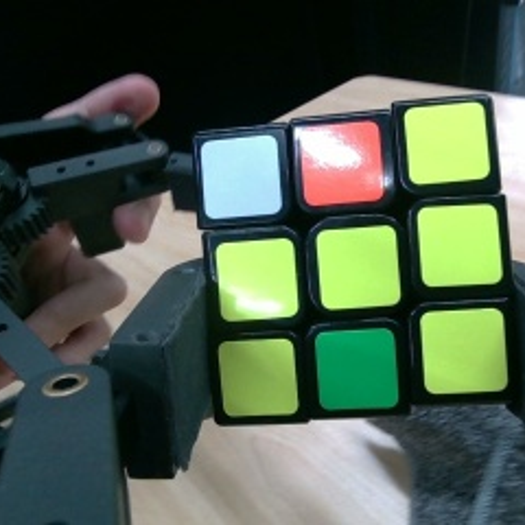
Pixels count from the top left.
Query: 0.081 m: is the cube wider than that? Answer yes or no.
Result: no
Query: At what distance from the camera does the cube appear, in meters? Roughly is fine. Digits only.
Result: 0.09
